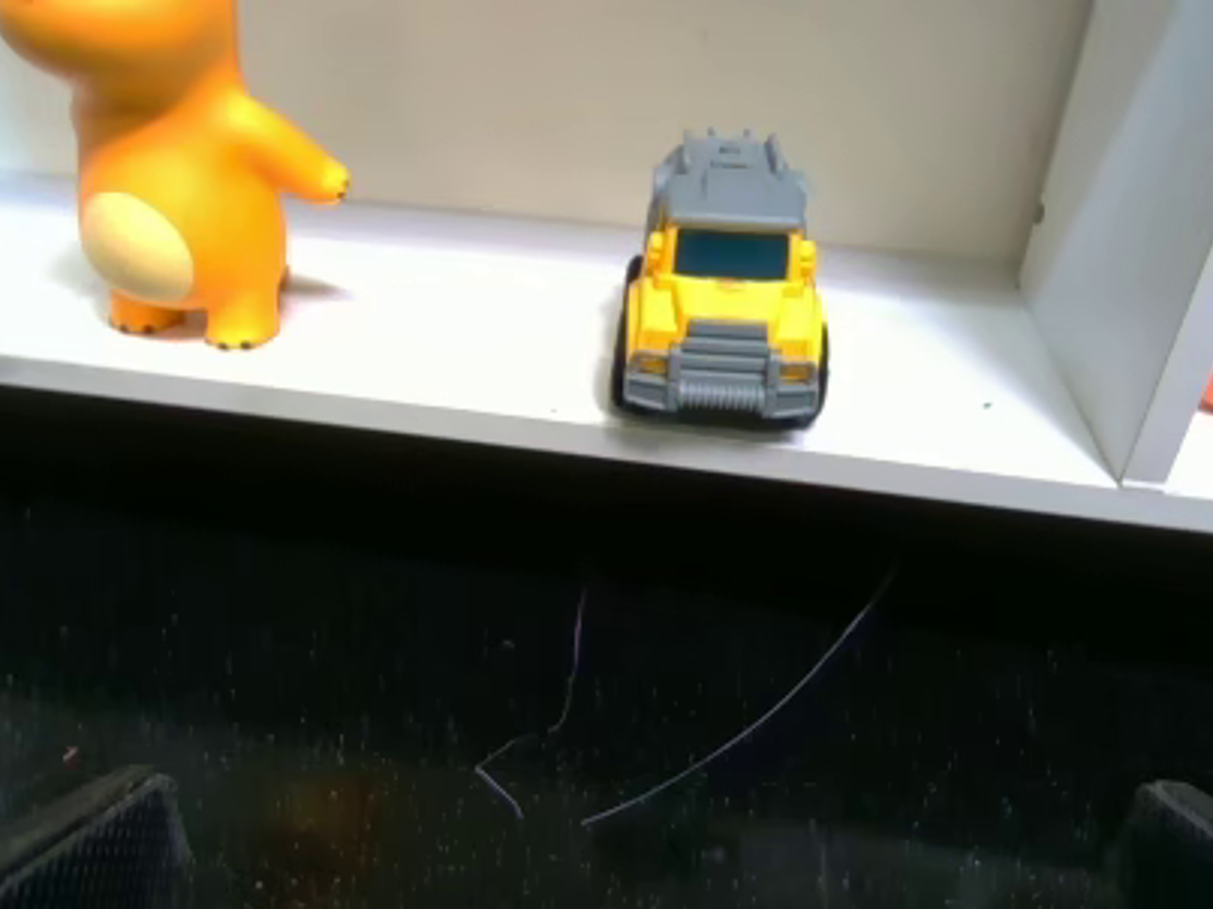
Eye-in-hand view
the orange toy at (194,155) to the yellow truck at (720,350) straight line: 17.5 centimetres
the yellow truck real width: 5.3 centimetres
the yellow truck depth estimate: 26.8 centimetres
